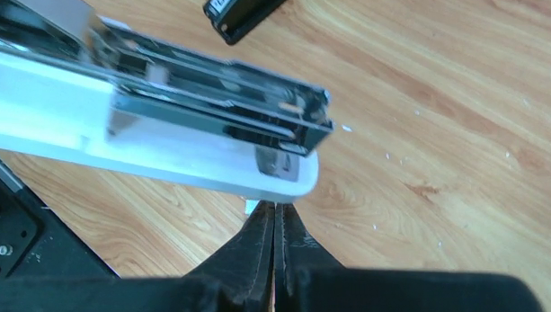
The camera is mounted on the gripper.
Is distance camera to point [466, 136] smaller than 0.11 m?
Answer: no
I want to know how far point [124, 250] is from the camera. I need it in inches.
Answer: 13.0 in from the camera.
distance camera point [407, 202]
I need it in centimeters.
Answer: 28.2 cm or so.
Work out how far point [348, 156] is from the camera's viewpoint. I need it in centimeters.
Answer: I'd estimate 30.0 cm.
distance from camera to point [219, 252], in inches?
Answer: I'd estimate 3.7 in.
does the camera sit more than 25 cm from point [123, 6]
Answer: yes
